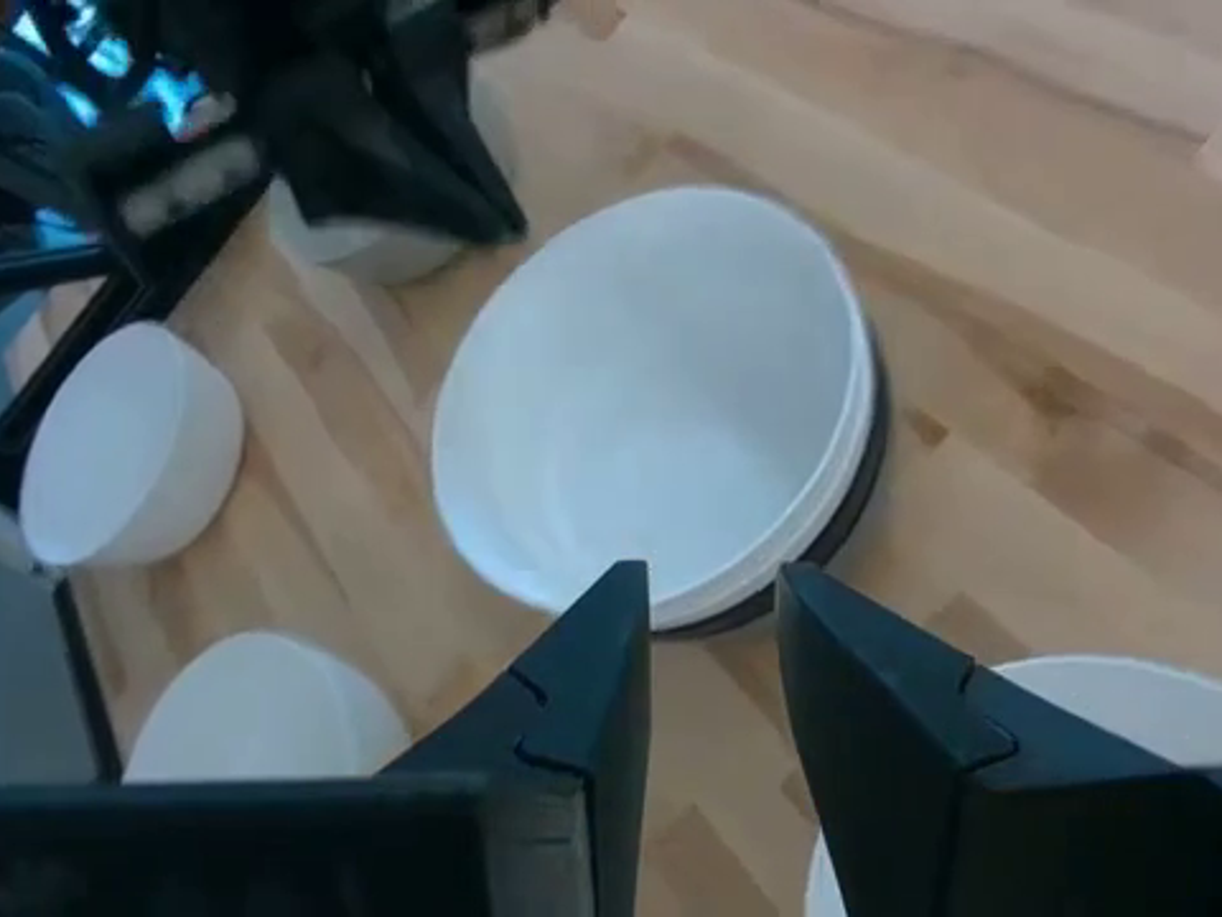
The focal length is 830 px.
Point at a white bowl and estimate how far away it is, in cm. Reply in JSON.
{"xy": [138, 436], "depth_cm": 55.4}
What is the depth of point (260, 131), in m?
0.257
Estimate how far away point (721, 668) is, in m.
0.341
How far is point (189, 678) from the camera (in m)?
0.406
